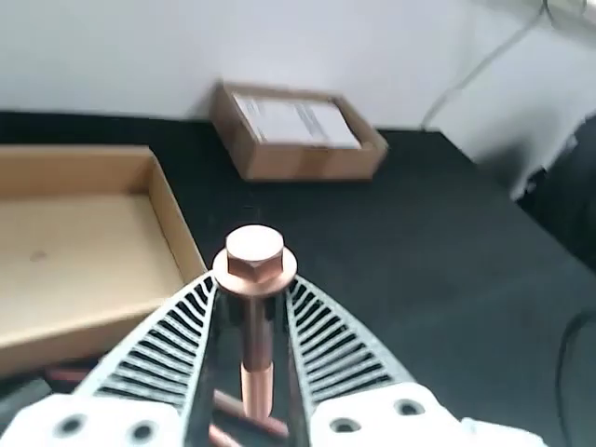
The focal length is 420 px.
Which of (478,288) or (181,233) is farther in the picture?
(478,288)

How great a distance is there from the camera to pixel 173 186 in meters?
0.437

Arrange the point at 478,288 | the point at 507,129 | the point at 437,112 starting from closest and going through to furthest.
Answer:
1. the point at 478,288
2. the point at 437,112
3. the point at 507,129

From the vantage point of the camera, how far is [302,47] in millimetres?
537

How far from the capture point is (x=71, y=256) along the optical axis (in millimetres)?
324

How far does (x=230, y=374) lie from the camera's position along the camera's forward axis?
305 millimetres

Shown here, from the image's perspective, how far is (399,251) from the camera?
19.70 inches

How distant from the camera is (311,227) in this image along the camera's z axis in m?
0.471

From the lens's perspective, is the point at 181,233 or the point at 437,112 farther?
the point at 437,112

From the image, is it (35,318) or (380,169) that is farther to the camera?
(380,169)

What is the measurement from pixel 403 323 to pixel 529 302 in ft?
0.724

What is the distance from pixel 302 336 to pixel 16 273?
0.279 meters

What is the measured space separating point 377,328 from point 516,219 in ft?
1.432

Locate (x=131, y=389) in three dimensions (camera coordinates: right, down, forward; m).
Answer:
(-0.032, 0.032, 0.082)

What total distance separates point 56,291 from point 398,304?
0.303 m

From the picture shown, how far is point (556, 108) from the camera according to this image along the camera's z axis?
3.061 feet

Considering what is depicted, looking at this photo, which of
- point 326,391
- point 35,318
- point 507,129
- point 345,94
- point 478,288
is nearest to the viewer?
point 326,391

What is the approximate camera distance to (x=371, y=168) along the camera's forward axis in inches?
23.75

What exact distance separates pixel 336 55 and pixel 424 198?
9.51 inches

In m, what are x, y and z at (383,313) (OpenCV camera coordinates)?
(0.082, 0.087, 0.408)

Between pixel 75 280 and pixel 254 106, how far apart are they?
0.328 meters

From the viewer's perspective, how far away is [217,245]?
394 mm

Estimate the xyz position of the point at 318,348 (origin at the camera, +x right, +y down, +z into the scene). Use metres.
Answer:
(0.005, 0.028, 0.095)
